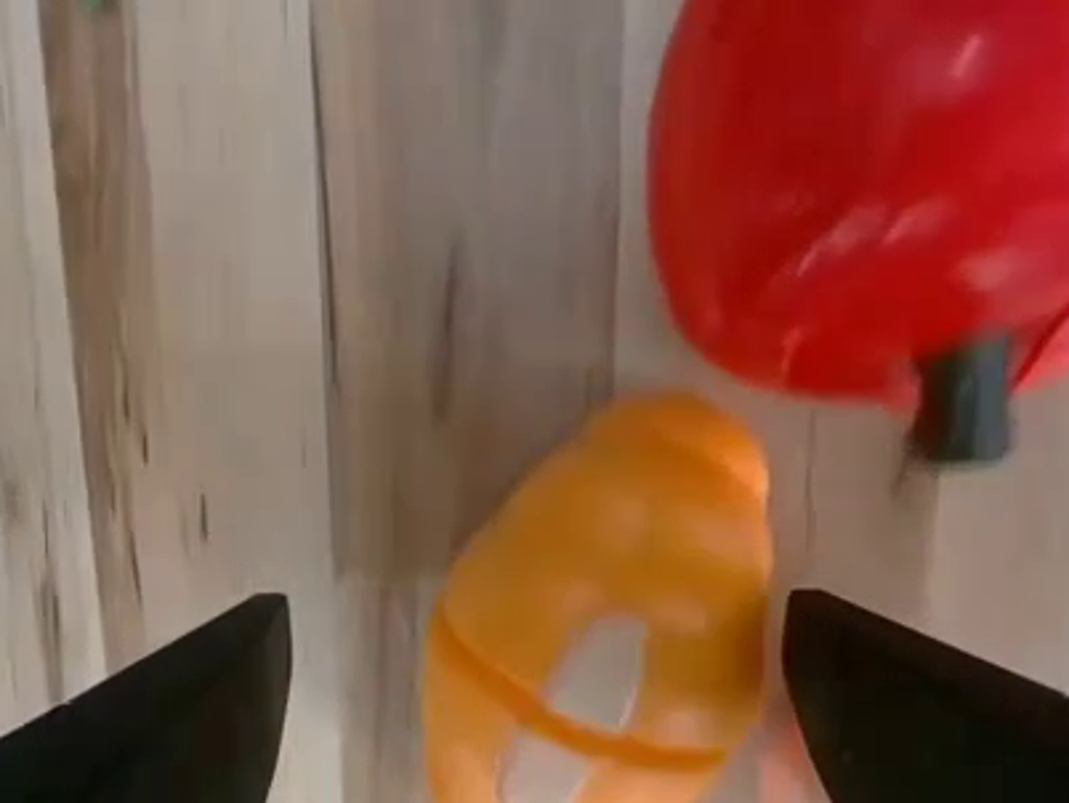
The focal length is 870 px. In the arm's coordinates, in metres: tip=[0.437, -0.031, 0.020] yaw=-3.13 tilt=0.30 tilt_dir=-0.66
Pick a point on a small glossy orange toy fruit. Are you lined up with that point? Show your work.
Small glossy orange toy fruit: pixel (602, 639)
Spot straight below the gripper: (550, 625)
Error right in the picture ≈ 0.007 m
Error up in the picture ≈ 0.002 m
Picture right, in the arm's axes = (cos(yaw), sin(yaw)) = (cos(-3.13), sin(-3.13)) = (-1.000, -0.012)
Picture up, in the arm's axes = (-sin(yaw), cos(yaw)) = (0.012, -1.000)
Move = error right × picture right + error up × picture up = 0.007 × (-1.000, -0.012) + 0.002 × (0.012, -1.000) = (-0.007, -0.002) m
Goal = tip + move = (0.437, -0.031) + (-0.007, -0.002) = (0.430, -0.033) m
Distance to move = √((-0.007)² + (-0.002)²) = 0.007 m
Lined up (within 0.02 m)? 0.007 < 0.02, so yes
